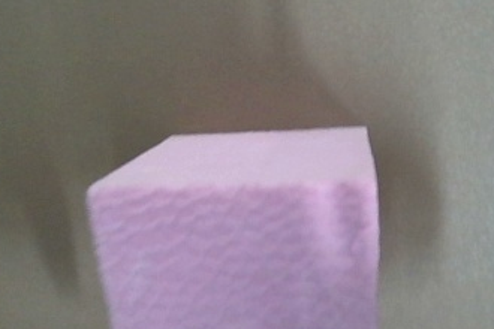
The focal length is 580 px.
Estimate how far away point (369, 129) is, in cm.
16.4
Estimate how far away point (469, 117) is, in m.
0.16
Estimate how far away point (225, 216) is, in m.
0.11
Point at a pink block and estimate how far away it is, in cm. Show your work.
Pixel: (237, 240)
Opposite edges: (109, 296), (376, 285)
Size in pixels = √((376 − 109)² + (296 − 285)²) = 267 px
Real size ≈ 5.5 cm
Depth = focal length × real size ÷ size in pixels = 580 × 5.5 ÷ 267 = 11.9 cm
